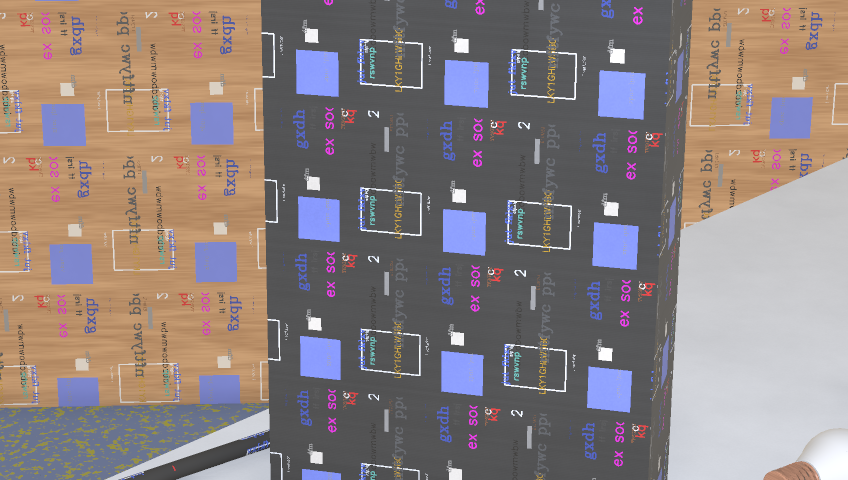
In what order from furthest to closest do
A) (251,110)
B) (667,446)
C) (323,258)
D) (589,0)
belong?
(251,110), (667,446), (323,258), (589,0)

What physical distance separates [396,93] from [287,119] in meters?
0.045

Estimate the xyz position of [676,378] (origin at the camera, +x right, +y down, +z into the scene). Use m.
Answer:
(0.121, 0.066, 0.919)

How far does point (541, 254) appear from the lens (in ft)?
2.378

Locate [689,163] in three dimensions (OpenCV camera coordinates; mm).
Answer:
(429, -124, 3096)

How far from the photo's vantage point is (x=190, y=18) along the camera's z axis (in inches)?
116.87

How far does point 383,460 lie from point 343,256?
0.284 ft

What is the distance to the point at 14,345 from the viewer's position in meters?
3.122

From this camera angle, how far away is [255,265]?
3105mm

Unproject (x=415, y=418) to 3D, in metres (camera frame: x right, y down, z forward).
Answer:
(-0.003, 0.071, 0.760)

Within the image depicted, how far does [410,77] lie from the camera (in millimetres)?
716

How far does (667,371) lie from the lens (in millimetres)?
773

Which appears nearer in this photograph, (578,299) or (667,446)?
(578,299)

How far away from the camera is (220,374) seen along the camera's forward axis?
3161 mm

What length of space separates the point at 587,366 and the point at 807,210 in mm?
475

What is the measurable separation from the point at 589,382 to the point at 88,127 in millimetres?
2364

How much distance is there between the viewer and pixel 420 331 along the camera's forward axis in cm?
74.8

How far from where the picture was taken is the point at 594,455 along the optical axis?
2.444 feet

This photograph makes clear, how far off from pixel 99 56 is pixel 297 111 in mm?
2304

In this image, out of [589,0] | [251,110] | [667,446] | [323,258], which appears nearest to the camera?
[589,0]

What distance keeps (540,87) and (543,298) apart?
0.082m

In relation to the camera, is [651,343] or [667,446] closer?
[651,343]
